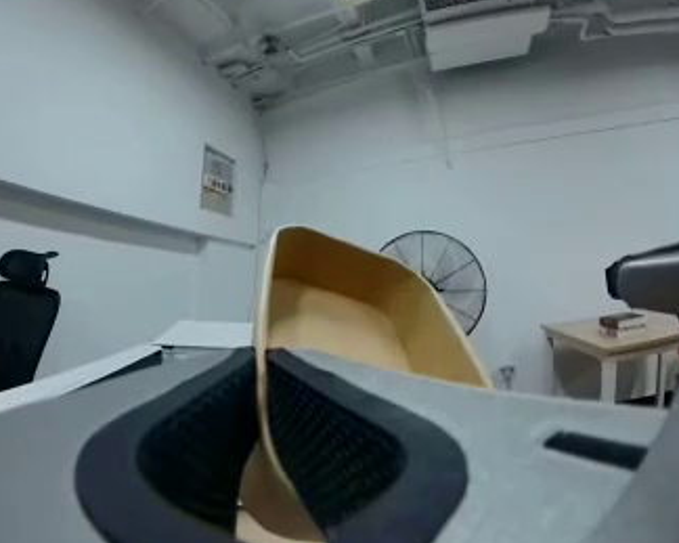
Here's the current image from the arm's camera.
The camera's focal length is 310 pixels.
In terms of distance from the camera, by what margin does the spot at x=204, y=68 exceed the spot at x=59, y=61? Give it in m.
The offset in depth of the spot at x=204, y=68 relative to the spot at x=59, y=61 is 1.17 m.
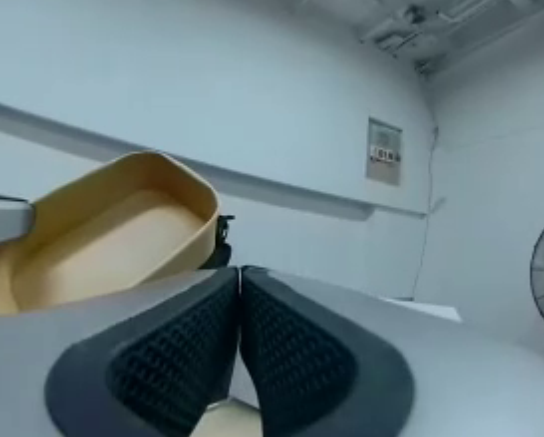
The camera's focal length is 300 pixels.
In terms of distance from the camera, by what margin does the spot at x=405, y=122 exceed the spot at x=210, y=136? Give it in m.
The offset in depth of the spot at x=405, y=122 relative to the spot at x=210, y=136 is 0.86 m.
